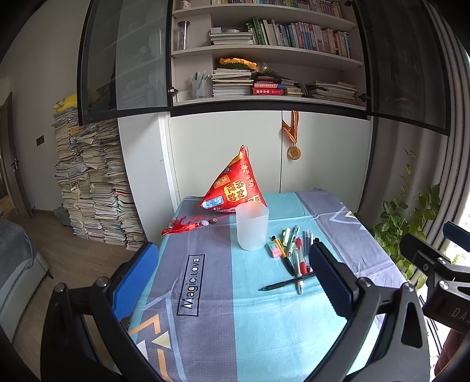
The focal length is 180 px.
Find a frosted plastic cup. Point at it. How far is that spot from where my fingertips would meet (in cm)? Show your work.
Where the fingertips would meet: pixel (235, 238), depth ≈ 13.1 cm
Frosted plastic cup: pixel (252, 227), depth ≈ 38.0 cm
Forward = object depth − fingertip depth = 38.0 − 13.1 = 24.9 cm
Right of the fingertips ≈ 3.5 cm
Down from the fingertips ≈ 4.1 cm
Distance = √(forward² + right² + down²) = √(24.9² + 3.5² + 4.1²) = 25.5 cm
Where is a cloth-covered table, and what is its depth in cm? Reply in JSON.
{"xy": [264, 323], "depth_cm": 23.9}
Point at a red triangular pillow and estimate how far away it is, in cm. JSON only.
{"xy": [235, 188], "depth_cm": 49.8}
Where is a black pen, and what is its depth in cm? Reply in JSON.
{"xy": [286, 283], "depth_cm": 30.7}
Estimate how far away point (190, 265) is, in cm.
36.9
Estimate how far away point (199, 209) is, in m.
0.588
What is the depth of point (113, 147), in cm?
81.8
